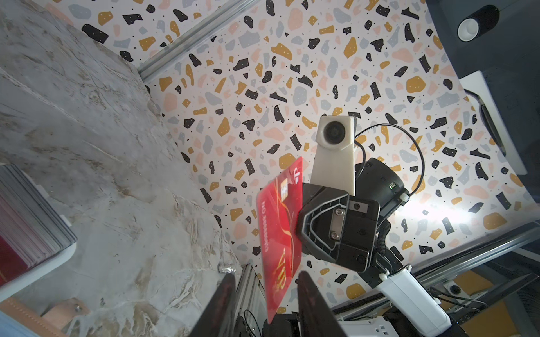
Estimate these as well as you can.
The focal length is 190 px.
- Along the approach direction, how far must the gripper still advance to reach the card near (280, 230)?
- 20 millimeters.
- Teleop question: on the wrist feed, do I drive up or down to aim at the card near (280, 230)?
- Up.
